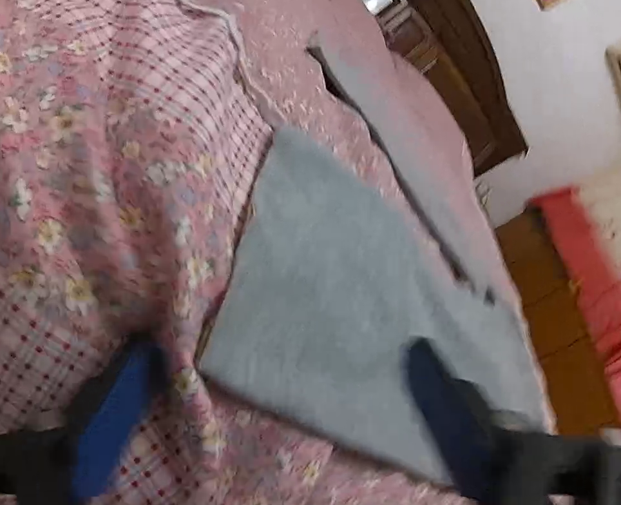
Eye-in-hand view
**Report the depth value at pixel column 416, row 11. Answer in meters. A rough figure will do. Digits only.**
1.9

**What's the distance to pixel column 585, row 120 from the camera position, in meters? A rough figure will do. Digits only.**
2.1

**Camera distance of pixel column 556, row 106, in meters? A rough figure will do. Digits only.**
2.1

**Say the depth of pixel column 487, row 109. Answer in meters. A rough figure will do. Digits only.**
2.1

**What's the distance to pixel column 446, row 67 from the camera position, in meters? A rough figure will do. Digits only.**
2.0

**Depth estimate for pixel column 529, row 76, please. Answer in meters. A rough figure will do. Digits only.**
2.0

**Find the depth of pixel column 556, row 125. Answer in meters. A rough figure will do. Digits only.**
2.2

